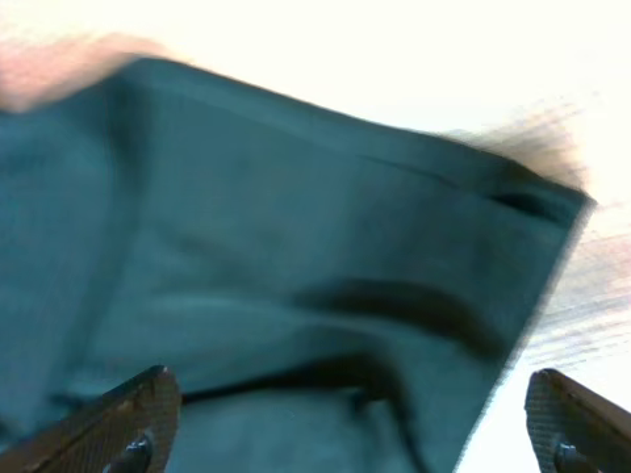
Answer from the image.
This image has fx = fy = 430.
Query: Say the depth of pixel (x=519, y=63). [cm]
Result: ~16.5cm
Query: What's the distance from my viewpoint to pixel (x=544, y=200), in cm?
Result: ~17.4cm
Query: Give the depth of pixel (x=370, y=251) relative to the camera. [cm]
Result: ~20.5cm
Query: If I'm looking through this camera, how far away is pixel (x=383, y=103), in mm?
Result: ~185mm
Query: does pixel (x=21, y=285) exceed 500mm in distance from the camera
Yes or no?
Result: no
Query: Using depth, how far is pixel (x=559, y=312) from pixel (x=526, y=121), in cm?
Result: ~8.7cm
